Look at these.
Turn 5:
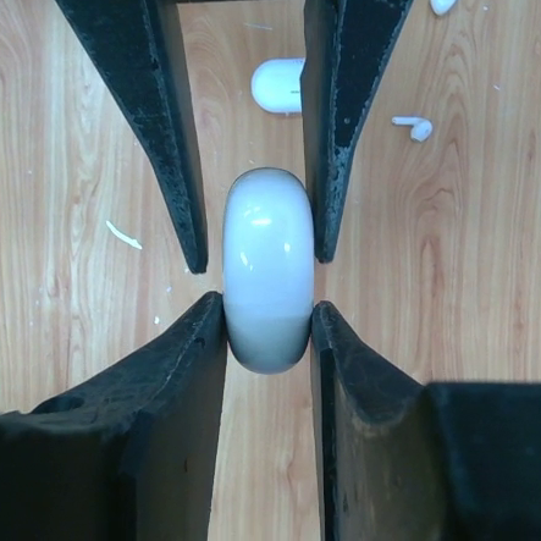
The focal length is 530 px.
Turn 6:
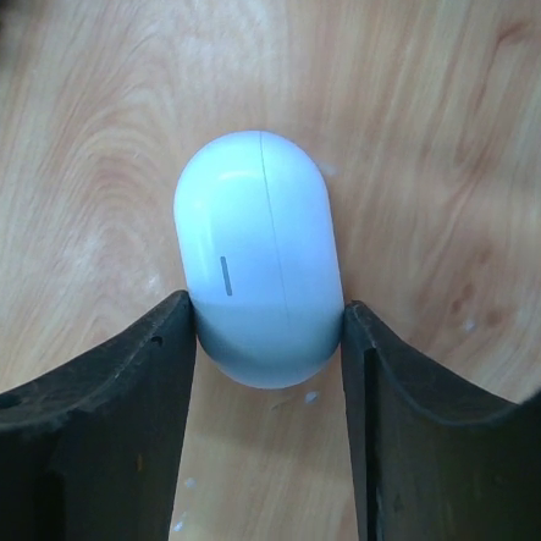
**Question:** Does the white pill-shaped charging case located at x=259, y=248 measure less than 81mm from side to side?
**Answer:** yes

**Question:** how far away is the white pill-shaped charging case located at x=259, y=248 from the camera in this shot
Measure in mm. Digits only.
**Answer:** 127

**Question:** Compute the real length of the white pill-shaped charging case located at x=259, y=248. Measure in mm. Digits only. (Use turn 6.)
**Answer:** 66

